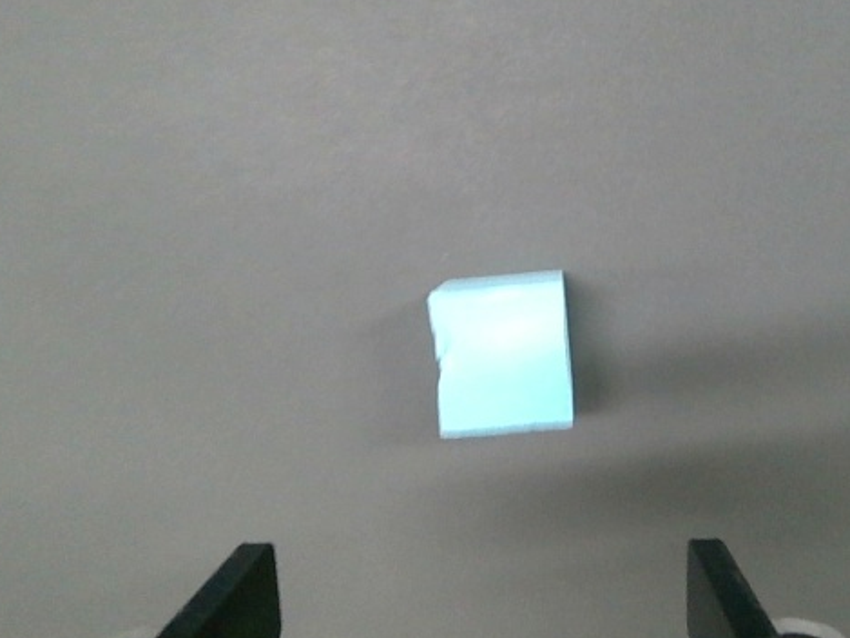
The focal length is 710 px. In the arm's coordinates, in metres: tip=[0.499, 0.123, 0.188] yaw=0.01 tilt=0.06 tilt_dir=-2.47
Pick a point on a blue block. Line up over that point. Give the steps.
Blue block: pixel (501, 327)
Spot straight below the gripper: (526, 398)
Error right in the picture ≈ -0.006 m
Error up in the picture ≈ 0.045 m
Picture right, in the arm's axes = (cos(yaw), sin(yaw)) = (cos(0.01), sin(0.01)) = (1.000, 0.010)
Picture up, in the arm's axes = (-sin(yaw), cos(yaw)) = (-0.010, 1.000)
Move = error right · picture right + error up · picture up = -0.006 · (1.000, 0.010) + 0.045 · (-0.010, 1.000) = (-0.006, 0.045) m
New position = tip + move = (0.499, 0.123) + (-0.006, 0.045) = (0.493, 0.168) m
Distance to move = √((-0.006)² + 0.045²) = 0.045 m
Lined up already (within 0.02 m)? 0.045 ≥ 0.02, so no
